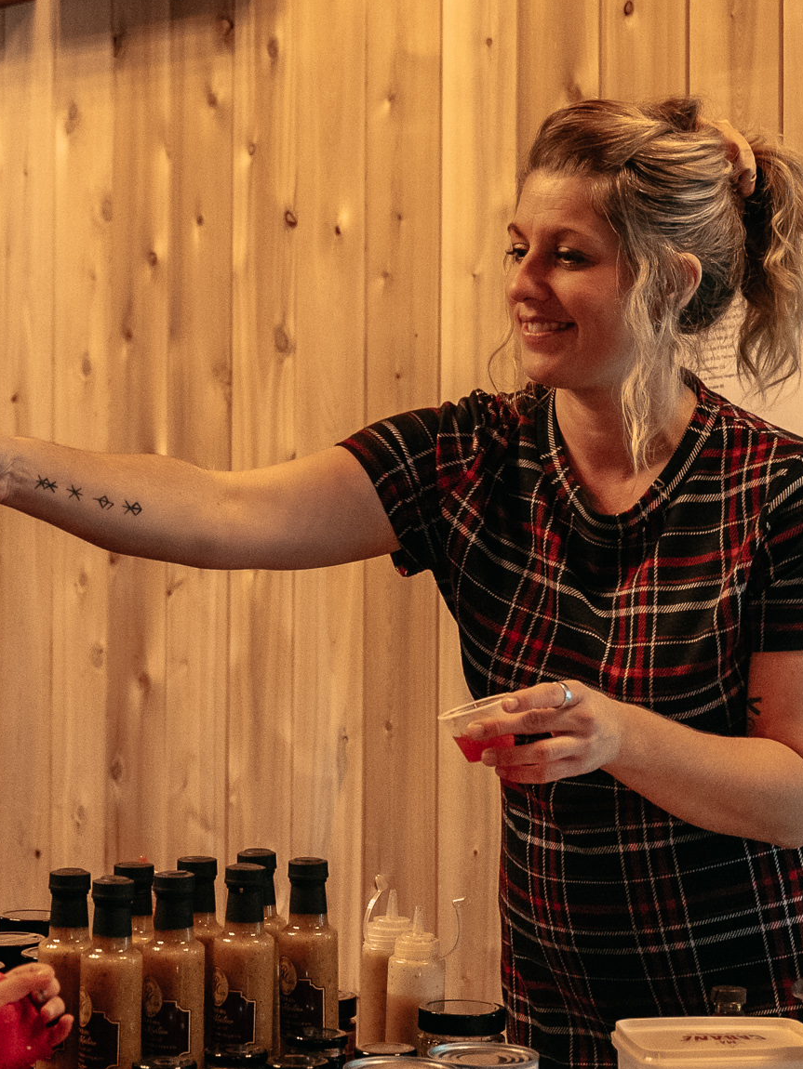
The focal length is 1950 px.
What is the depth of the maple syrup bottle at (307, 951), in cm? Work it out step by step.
Edge pixels: (302, 856), (308, 1029)
Actual size ≈ 14.0 cm
Size in pixels = √((308 - 302)² + (1029 - 856)²) = 173 px
Depth = focal length · actual size / size in pixels = 1950 · 14.0 / 173 = 157.8 cm
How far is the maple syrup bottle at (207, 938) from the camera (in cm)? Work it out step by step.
Edge pixels: (181, 856), (211, 1045)
Actual size ≈ 15.7 cm
Size in pixels = √((211 - 181)² + (1045 - 856)²) = 191 px
Depth = focal length · actual size / size in pixels = 1950 · 15.7 / 191 = 160.3 cm
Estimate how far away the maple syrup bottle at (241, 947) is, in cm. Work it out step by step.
Edge pixels: (241, 863), (241, 1047)
Actual size ≈ 14.6 cm
Size in pixels = 1047 - 863 = 184 px
Depth = focal length · actual size / size in pixels = 1950 · 14.6 / 184 = 154.7 cm
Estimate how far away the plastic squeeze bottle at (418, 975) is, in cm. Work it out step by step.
Edge pixels: (418, 907), (414, 1043)
Actual size ≈ 11.3 cm
Size in pixels = √((418 - 414)² + (1043 - 907)²) = 136 px
Depth = focal length · actual size / size in pixels = 1950 · 11.3 / 136 = 162.0 cm
